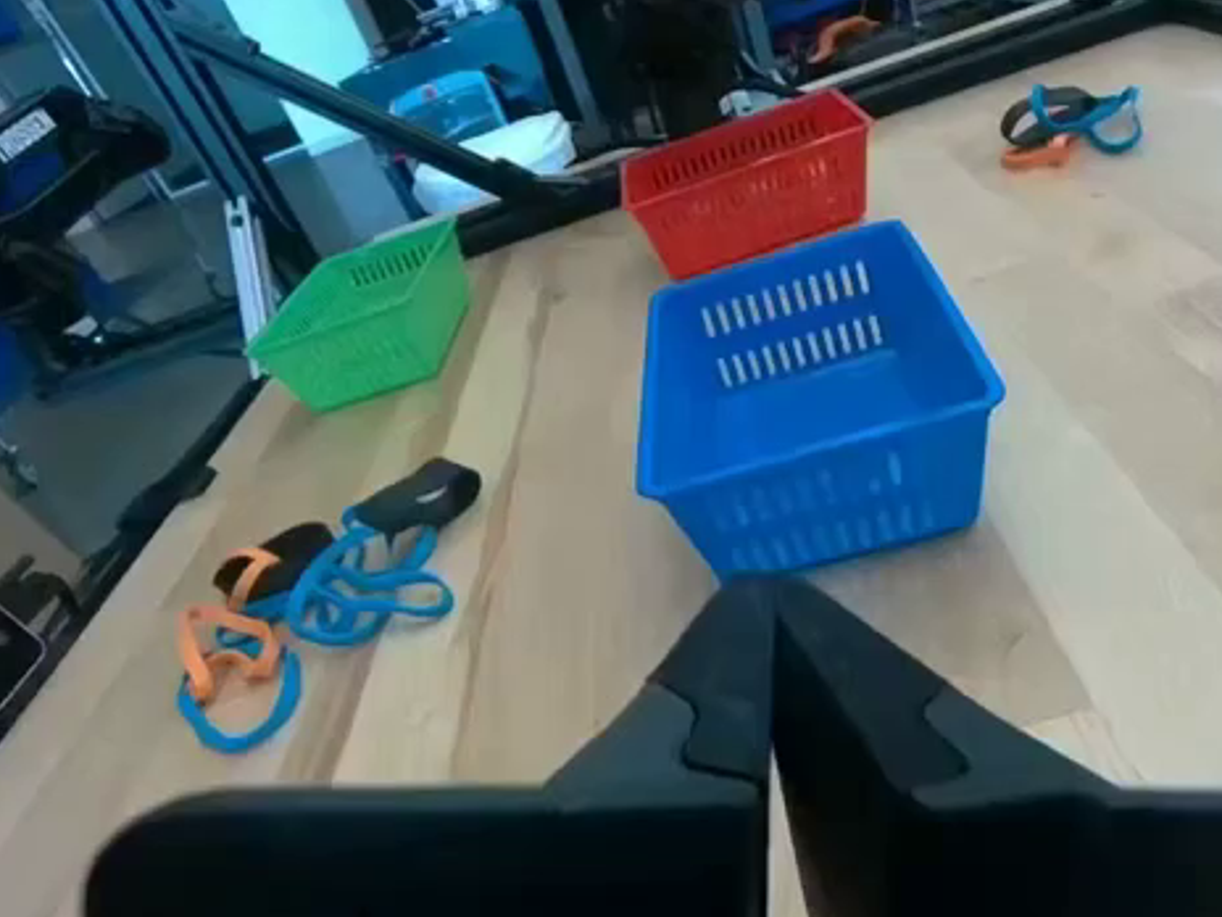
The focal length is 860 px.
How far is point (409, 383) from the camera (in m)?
0.54
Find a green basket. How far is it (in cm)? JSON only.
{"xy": [359, 335], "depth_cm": 50.8}
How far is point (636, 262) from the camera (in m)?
0.59
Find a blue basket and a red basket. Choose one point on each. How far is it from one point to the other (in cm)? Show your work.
Blue basket: at (823, 383), depth ≈ 38.2 cm
Red basket: at (746, 188), depth ≈ 49.5 cm
Gap in the image plane ≈ 12.6 cm
Depth gap = 49.5 − 38.2 = 11.3 cm
Total distance = √(gap in the image plane² + depth gap²) = √(12.6² + 11.3²) = 16.9 cm
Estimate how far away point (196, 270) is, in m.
4.26
